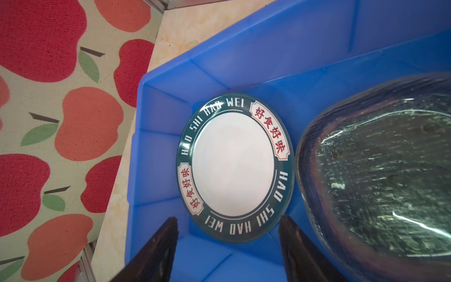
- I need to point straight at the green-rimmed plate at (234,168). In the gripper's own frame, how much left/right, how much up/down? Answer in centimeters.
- 1.1 cm to the right; 5.2 cm down
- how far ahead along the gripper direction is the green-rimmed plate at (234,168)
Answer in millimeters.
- 117 mm
